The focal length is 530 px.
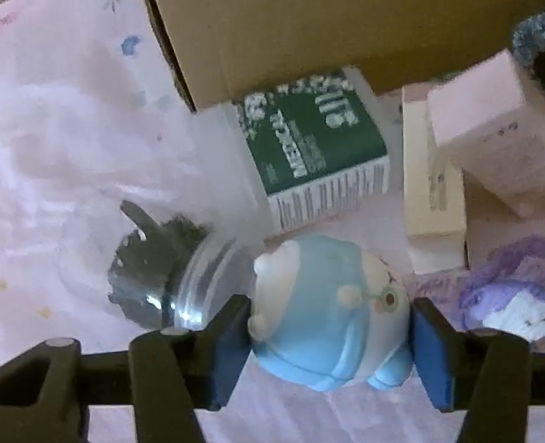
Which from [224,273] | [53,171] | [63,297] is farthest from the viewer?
[53,171]

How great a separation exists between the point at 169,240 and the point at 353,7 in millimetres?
127

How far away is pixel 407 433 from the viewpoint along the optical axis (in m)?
0.187

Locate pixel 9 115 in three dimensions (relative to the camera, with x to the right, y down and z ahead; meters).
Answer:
(-0.178, -0.067, 0.316)

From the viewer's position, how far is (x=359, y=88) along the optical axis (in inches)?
8.95

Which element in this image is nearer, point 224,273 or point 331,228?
point 224,273

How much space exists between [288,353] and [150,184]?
16.5 centimetres

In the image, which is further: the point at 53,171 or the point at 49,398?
the point at 53,171

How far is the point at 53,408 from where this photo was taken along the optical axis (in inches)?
2.88

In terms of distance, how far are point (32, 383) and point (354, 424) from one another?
0.140 meters

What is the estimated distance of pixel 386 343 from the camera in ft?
0.418

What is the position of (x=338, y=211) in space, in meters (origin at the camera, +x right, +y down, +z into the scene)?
(0.028, -0.004, 0.225)

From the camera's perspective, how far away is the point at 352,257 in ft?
0.443

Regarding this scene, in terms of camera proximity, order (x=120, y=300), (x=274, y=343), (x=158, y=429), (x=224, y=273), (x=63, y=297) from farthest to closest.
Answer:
(x=63, y=297), (x=120, y=300), (x=224, y=273), (x=274, y=343), (x=158, y=429)

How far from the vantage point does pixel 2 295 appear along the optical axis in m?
0.247

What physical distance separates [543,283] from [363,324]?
0.290 ft

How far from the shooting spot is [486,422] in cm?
6.8

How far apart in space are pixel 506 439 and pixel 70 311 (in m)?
0.218

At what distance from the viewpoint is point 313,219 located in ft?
0.744

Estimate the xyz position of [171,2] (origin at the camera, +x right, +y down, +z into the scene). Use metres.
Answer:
(-0.042, -0.086, 0.195)

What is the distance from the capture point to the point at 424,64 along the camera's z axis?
0.262 meters

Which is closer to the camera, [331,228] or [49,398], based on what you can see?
[49,398]

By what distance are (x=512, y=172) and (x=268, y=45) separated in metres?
0.118
